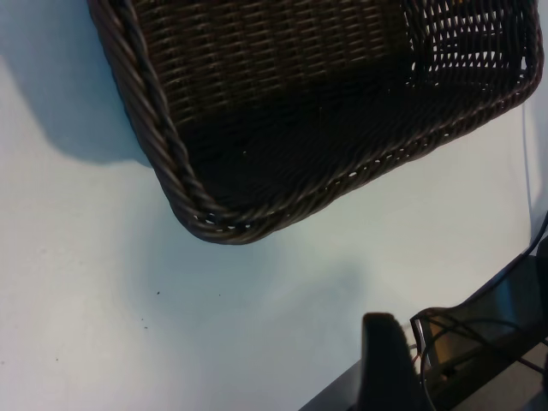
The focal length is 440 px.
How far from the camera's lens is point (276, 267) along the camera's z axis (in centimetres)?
31.8

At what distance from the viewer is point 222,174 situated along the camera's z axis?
0.259 m

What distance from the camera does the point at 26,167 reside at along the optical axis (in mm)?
220

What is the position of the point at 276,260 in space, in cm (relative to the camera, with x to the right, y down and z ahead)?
(-0.2, 4.7, 31.6)

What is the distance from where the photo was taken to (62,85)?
8.88 inches

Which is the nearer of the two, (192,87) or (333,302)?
(192,87)

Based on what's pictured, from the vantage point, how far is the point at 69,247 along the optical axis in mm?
236

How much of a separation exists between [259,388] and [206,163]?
0.170m

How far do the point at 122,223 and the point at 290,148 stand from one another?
0.108 metres

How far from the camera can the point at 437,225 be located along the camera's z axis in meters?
0.425

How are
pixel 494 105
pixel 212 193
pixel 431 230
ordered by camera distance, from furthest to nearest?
pixel 431 230
pixel 494 105
pixel 212 193

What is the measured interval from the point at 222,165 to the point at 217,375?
0.142 metres

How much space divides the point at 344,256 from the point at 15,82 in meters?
0.250

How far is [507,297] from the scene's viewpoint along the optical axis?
51.2cm

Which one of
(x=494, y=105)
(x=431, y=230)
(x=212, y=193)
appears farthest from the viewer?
(x=431, y=230)

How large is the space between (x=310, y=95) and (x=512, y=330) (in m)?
0.411

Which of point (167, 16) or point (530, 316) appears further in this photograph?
point (530, 316)

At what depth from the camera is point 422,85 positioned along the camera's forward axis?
0.336 m

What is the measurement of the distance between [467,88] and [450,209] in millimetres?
161

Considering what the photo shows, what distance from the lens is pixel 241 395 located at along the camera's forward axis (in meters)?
0.313

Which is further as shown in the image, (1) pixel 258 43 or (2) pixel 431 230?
(2) pixel 431 230

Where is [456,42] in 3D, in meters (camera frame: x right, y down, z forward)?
(0.128, -0.110, 0.323)

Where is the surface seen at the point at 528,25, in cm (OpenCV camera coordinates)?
(16.3, -11.1, 29.4)
